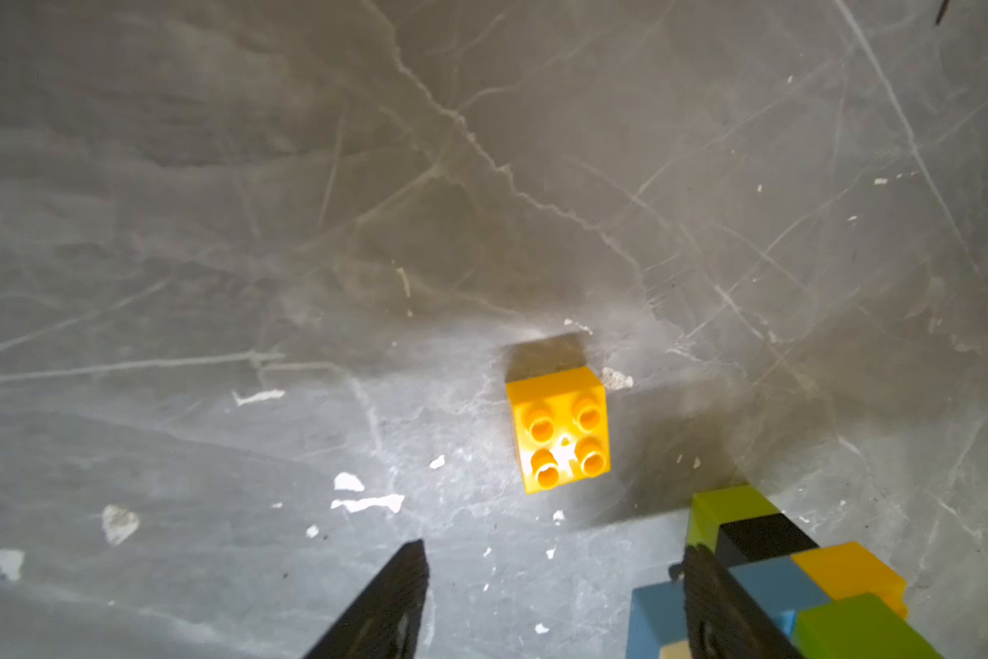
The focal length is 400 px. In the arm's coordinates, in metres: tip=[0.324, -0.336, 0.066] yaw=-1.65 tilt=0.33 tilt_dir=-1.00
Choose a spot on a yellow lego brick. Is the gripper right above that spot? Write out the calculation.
Yellow lego brick: pixel (558, 404)
Going straight down, the gripper lands at: (507, 446)
Gap right in the image ~ 0.014 m
Gap up in the image ~ 0.022 m
Image right, in the arm's axes = (cos(yaw), sin(yaw)) = (cos(-1.65), sin(-1.65)) = (-0.079, -0.997)
Image up, in the arm's axes = (-sin(yaw), cos(yaw)) = (0.997, -0.079)
Move = gap right * image right + gap up * image up = 0.014 * (-0.079, -0.997) + 0.022 * (0.997, -0.079) = (0.021, -0.016) m
Target = tip + move = (0.324, -0.336) + (0.021, -0.016) = (0.345, -0.352) m
Length of the move = sqrt(0.021**2 + (-0.016)**2) = 0.026 m
Lined up (within 0.02 m)? 0.026 >= 0.02, so no
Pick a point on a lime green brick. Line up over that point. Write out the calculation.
Lime green brick: pixel (730, 504)
Going straight down, the gripper lands at: (507, 446)
Gap right in the image ~ 0.096 m
Gap up in the image ~ -0.036 m
Image right, in the arm's axes = (cos(yaw), sin(yaw)) = (cos(-1.65), sin(-1.65)) = (-0.079, -0.997)
Image up, in the arm's axes = (-sin(yaw), cos(yaw)) = (0.997, -0.079)
Move = gap right * image right + gap up * image up = 0.096 * (-0.079, -0.997) + (-0.036) * (0.997, -0.079) = (-0.043, -0.093) m
Target = tip + move = (0.324, -0.336) + (-0.043, -0.093) = (0.281, -0.429) m
Length of the move = sqrt((-0.043)**2 + (-0.093)**2) = 0.102 m
Already lined up (within 0.02 m)? 0.102 >= 0.02, so no
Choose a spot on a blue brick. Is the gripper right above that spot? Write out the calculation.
Blue brick: pixel (774, 580)
Going straight down, the gripper lands at: (507, 446)
Gap right in the image ~ 0.084 m
Gap up in the image ~ -0.035 m
Image right, in the arm's axes = (cos(yaw), sin(yaw)) = (cos(-1.65), sin(-1.65)) = (-0.079, -0.997)
Image up, in the arm's axes = (-sin(yaw), cos(yaw)) = (0.997, -0.079)
Move = gap right * image right + gap up * image up = 0.084 * (-0.079, -0.997) + (-0.035) * (0.997, -0.079) = (-0.042, -0.081) m
Target = tip + move = (0.324, -0.336) + (-0.042, -0.081) = (0.282, -0.417) m
Length of the move = sqrt((-0.042)**2 + (-0.081)**2) = 0.091 m
Lined up (within 0.02 m)? 0.091 >= 0.02, so no
